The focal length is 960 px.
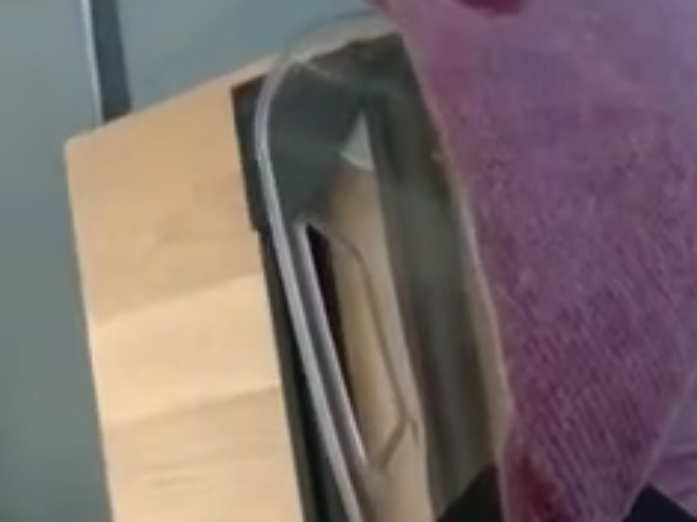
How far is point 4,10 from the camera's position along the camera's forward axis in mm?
1795

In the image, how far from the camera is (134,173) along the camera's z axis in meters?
0.46

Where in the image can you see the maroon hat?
[630,220]

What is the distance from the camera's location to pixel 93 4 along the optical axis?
5.516ft

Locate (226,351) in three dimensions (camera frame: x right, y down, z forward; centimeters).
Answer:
(-5.1, 4.0, 41.7)

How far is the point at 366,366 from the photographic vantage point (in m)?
0.37

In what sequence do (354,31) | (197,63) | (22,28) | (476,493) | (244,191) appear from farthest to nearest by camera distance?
(22,28) → (197,63) → (244,191) → (354,31) → (476,493)

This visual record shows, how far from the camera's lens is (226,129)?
428mm

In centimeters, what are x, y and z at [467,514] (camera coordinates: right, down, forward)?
(1.1, 2.4, 8.8)

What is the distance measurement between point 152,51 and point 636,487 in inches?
62.58

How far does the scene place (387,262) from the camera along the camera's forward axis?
0.37 m

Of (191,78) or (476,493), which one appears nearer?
(476,493)

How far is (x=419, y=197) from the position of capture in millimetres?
363

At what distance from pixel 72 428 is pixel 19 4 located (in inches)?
29.61

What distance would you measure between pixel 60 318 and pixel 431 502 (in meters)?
1.38

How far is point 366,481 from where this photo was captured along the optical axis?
1.196 feet

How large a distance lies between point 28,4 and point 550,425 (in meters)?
1.83
